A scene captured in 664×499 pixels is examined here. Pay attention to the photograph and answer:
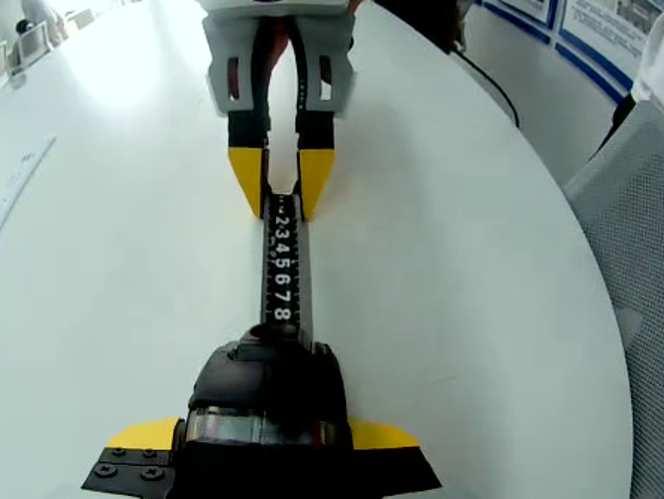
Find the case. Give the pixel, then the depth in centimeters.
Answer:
(264, 448), 6.1 centimeters

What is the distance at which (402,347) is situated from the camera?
16.3cm

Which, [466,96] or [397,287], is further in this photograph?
[466,96]

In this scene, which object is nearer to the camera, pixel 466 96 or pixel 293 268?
pixel 293 268

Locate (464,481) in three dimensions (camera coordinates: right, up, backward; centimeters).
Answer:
(7.6, -11.7, -12.2)

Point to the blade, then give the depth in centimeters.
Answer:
[282,269], 17.5 centimeters

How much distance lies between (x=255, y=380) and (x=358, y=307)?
0.11 metres

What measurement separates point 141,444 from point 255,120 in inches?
6.63

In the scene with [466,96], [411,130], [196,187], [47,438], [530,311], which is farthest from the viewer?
[466,96]

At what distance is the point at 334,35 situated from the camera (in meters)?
0.15

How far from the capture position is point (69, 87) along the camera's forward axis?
37.2 centimetres

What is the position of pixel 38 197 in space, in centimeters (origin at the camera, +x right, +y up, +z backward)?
(-28.3, 5.7, -20.8)

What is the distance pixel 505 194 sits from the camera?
242 millimetres

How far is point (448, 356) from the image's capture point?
0.530 ft

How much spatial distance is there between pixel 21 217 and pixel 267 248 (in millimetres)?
259

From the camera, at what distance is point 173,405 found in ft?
0.43

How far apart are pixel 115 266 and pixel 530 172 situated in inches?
14.56

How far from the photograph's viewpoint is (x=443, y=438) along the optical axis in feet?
0.45

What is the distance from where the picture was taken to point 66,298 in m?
0.16
